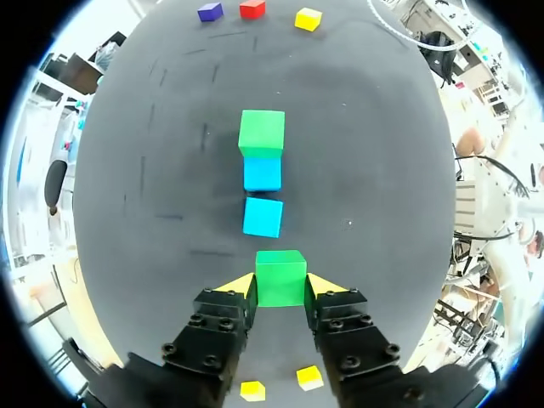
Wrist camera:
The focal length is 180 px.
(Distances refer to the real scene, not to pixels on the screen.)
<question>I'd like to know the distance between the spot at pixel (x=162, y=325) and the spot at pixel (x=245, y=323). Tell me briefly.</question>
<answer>Around 21.1 cm.</answer>
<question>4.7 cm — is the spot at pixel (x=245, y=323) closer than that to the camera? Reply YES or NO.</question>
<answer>NO.</answer>
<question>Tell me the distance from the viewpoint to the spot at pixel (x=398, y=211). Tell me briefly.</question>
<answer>Estimated at 18.5 cm.</answer>
